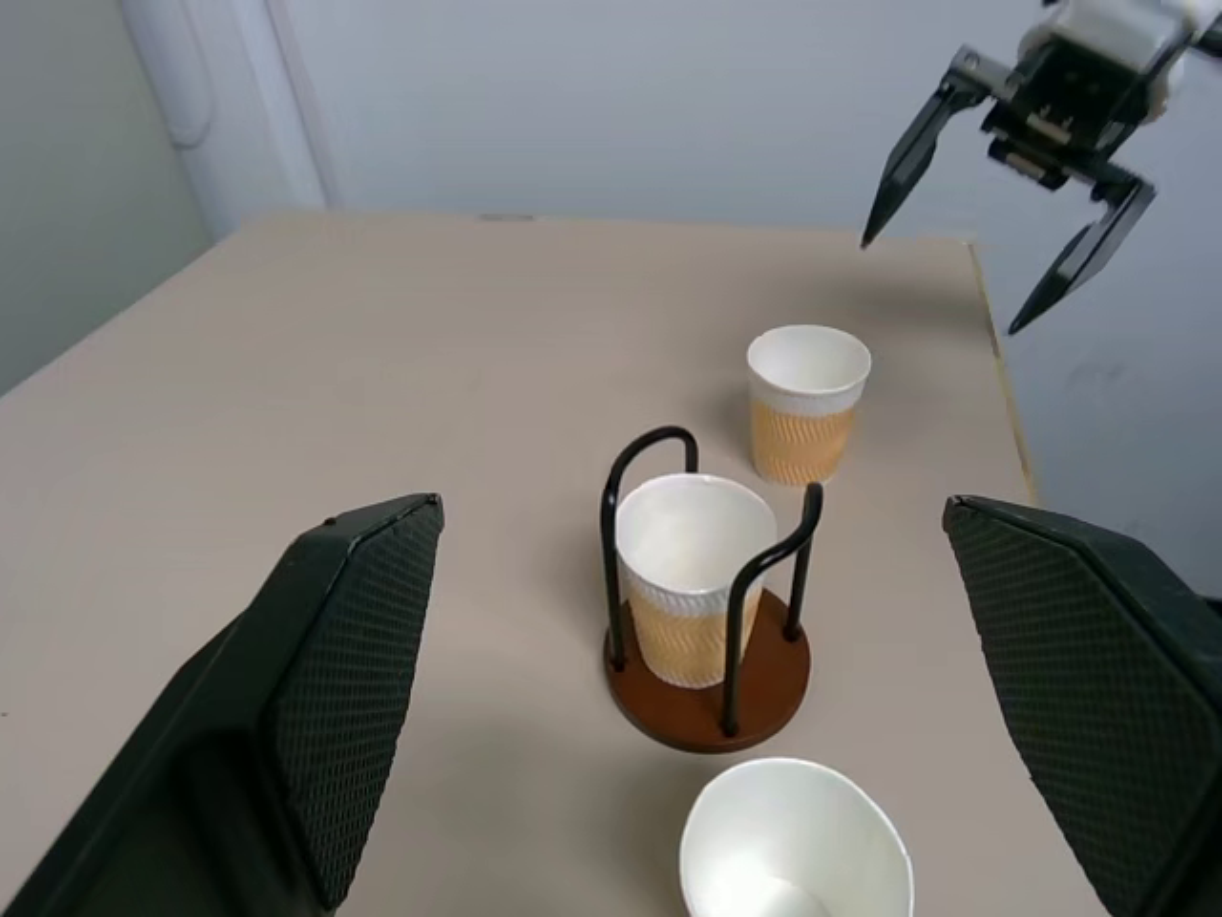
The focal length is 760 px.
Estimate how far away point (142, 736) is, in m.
0.058
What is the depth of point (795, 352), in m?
0.464
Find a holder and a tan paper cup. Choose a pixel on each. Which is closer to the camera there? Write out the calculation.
Holder: at (760, 692), depth ≈ 35.6 cm
Tan paper cup: at (808, 367), depth ≈ 46.9 cm
Depths: 35.6 < 46.9
Closer: holder
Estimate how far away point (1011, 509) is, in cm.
9.1
